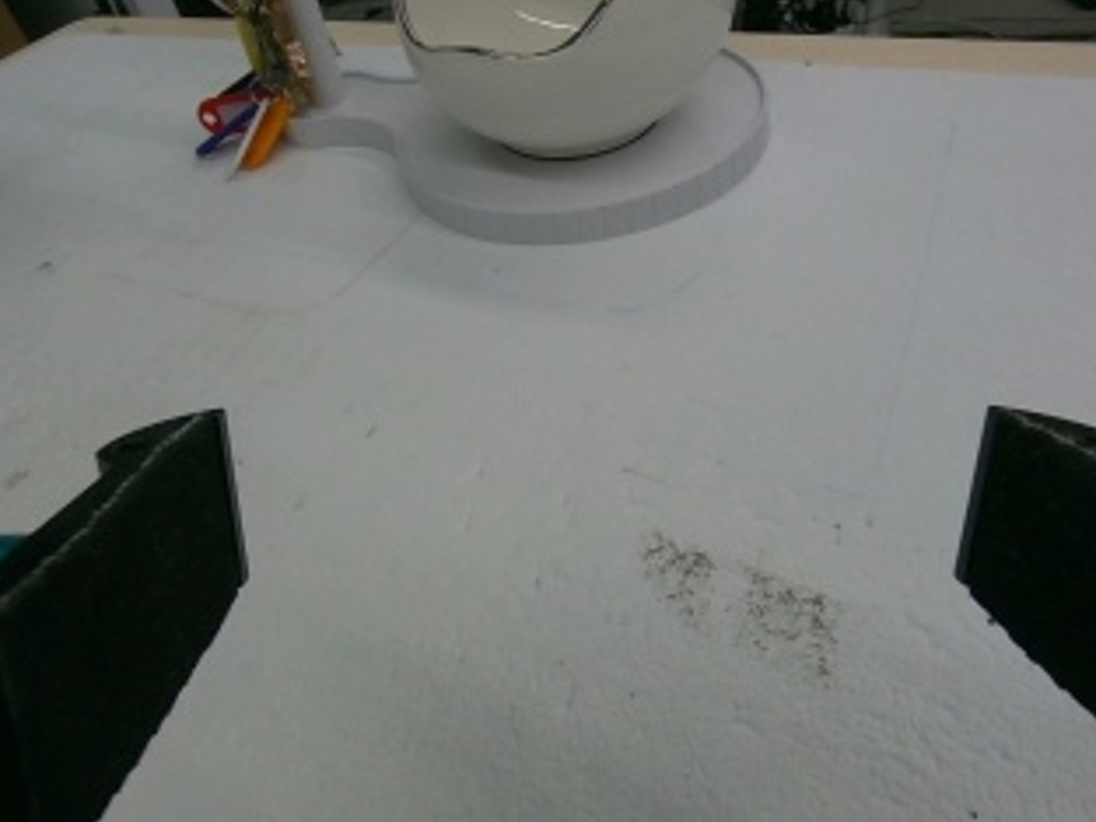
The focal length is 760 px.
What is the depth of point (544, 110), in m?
0.280
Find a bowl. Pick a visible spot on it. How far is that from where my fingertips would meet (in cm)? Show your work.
Where the fingertips would meet: pixel (578, 452), depth ≈ 11.2 cm
Bowl: pixel (558, 68), depth ≈ 26.3 cm
Ahead = object depth - fingertip depth = 26.3 - 11.2 = 15.1 cm
Right of the fingertips ≈ 0.5 cm
Down from the fingertips ≈ -12.4 cm
Straight-line distance = √(ahead² + right² + down²) = √(15.1² + 0.5² + (-12.4)²) = 19.5 cm
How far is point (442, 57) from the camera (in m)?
0.278
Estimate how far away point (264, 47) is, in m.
0.375
